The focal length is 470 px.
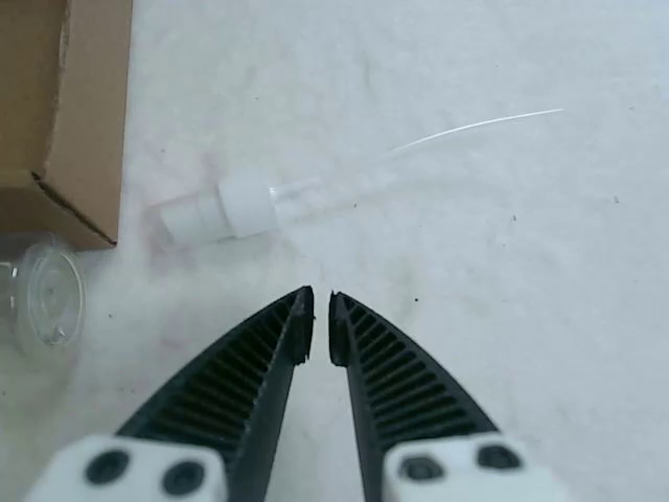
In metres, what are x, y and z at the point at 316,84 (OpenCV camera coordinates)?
(-0.013, -0.080, 0.227)

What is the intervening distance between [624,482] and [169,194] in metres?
0.214

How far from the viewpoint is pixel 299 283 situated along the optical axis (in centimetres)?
19.8

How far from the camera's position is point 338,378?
190 mm

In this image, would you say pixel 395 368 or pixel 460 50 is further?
pixel 460 50

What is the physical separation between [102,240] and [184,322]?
45 millimetres

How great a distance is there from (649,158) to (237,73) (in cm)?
20.1

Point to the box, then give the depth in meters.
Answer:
(64, 104), 0.153 meters

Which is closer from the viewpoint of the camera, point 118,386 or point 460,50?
point 118,386

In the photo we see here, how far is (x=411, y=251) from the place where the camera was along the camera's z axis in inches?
8.08

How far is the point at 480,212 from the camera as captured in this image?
0.692 ft

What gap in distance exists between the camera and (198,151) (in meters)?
0.212

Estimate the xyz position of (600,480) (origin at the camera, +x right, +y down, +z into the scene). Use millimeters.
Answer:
(96, 86, 176)

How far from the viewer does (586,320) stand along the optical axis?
19.7 cm

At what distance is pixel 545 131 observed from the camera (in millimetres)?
227

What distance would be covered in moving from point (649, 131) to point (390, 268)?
0.488ft

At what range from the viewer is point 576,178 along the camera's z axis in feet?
0.719

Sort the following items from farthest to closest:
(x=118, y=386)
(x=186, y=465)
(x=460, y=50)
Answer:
(x=460, y=50), (x=118, y=386), (x=186, y=465)
